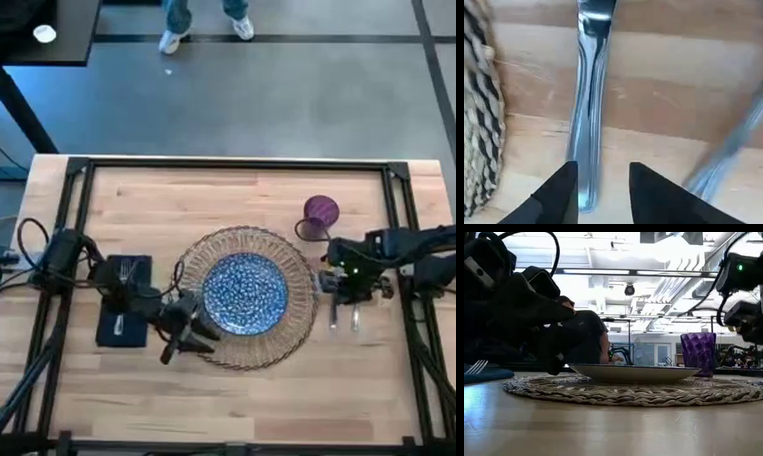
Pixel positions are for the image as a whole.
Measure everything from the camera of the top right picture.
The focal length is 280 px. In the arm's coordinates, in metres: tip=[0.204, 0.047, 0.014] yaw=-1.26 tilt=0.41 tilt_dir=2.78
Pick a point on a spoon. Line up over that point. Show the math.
Spoon: at (758, 112)
Where the gripper would land: (621, 136)
Offset right in the image ≈ 0.049 m
Offset up in the image ≈ 0.022 m
Image right, in the arm's axes = (cos(yaw), sin(yaw)) = (cos(-1.26), sin(-1.26)) = (0.306, -0.952)
Image up, in the arm's axes = (-sin(yaw), cos(yaw)) = (0.952, 0.306)
Move = offset right · image right + offset up · image up = 0.049 · (0.306, -0.952) + 0.022 · (0.952, 0.306) = (0.036, -0.040) m
New position = tip + move = (0.204, 0.047) + (0.036, -0.040) = (0.240, 0.007) m
Distance to move = √(0.036² + (-0.040)²) = 0.054 m
Lined up already (within 0.02 m)? 0.054 ≥ 0.02, so no
